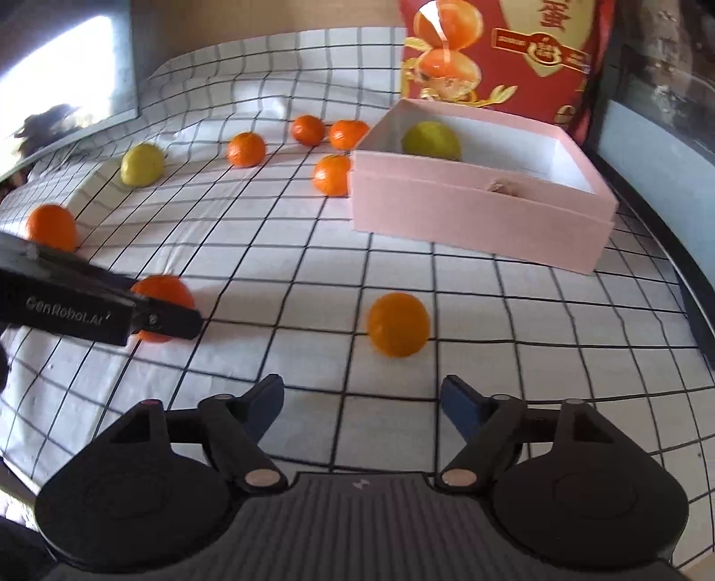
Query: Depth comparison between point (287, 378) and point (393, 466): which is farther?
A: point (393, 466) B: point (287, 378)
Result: B: point (287, 378)
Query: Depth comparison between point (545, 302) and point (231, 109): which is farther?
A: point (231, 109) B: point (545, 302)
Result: A: point (231, 109)
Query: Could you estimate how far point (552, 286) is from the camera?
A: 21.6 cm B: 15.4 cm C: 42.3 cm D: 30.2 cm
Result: A: 21.6 cm
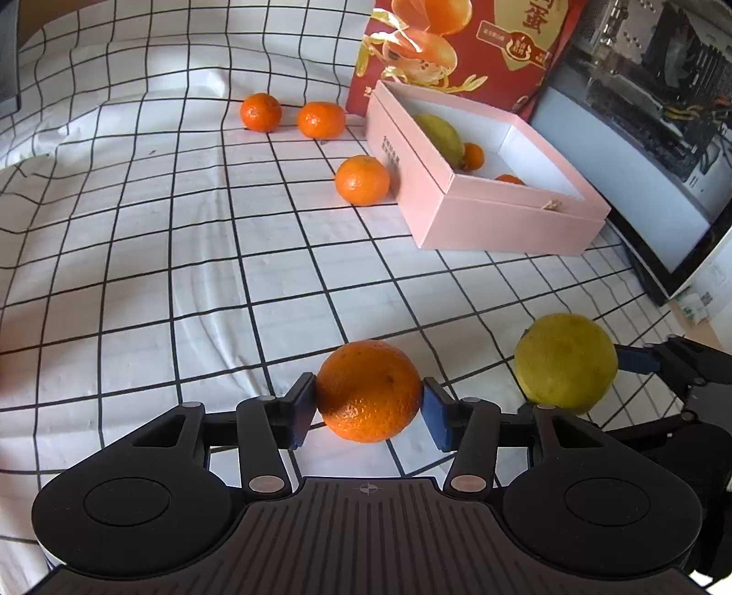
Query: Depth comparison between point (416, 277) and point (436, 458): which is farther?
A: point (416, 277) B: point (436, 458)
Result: A: point (416, 277)
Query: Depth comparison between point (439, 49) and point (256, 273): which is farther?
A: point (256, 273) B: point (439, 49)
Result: B: point (439, 49)
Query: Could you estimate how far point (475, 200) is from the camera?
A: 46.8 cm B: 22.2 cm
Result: B: 22.2 cm
